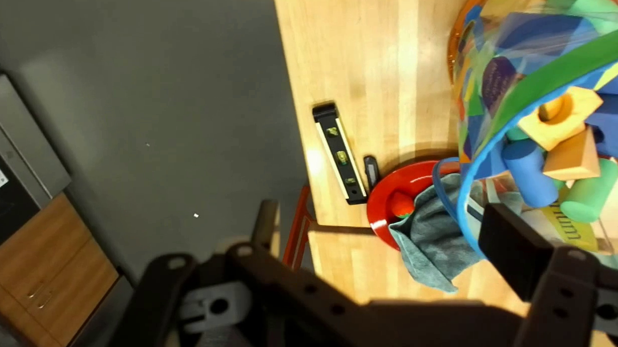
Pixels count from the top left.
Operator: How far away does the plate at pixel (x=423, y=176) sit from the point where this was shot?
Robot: Approx. 0.660 m
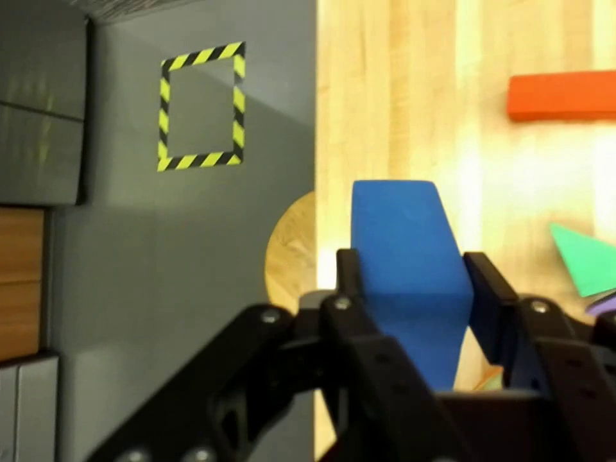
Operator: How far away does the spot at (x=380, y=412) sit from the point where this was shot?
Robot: Approx. 0.080 m
